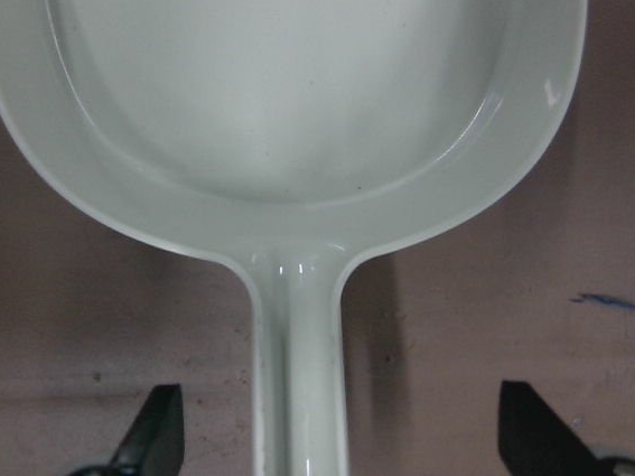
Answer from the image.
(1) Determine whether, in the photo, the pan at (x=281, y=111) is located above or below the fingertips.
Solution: above
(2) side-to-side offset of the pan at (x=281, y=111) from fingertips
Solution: left: 20 mm
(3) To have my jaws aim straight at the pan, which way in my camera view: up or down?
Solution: up
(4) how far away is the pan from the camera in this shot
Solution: roughly 234 mm
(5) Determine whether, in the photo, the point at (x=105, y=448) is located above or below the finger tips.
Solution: below
